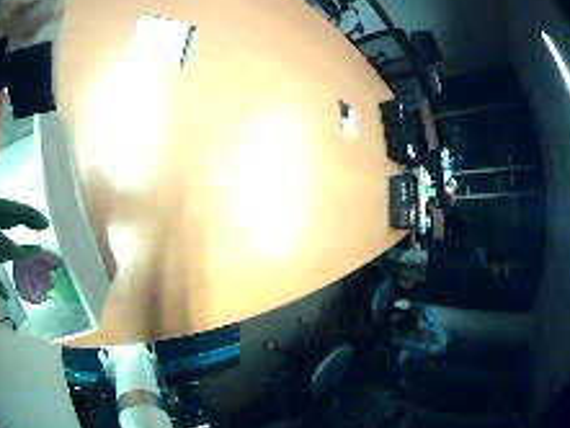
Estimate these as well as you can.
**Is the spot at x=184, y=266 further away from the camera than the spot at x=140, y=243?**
Yep

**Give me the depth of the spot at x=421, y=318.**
Depth: 1.58 m.

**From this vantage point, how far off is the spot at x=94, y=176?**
I'd estimate 0.24 m.

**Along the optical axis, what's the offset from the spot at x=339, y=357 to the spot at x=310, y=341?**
Just about 0.56 m.

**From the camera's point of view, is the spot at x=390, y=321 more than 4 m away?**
Nope

